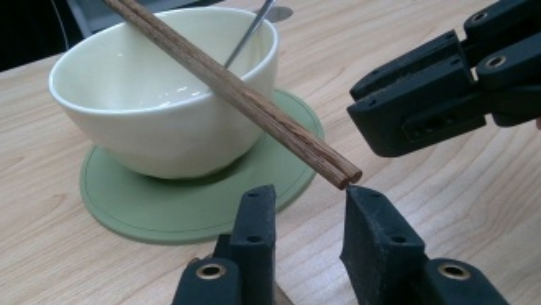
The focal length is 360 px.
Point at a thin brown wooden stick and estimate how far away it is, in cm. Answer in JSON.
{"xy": [259, 110], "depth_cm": 13.2}
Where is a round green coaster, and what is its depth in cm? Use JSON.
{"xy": [158, 210], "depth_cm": 20.0}
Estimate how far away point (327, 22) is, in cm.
36.8
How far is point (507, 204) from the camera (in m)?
0.185
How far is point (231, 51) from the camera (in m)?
0.233
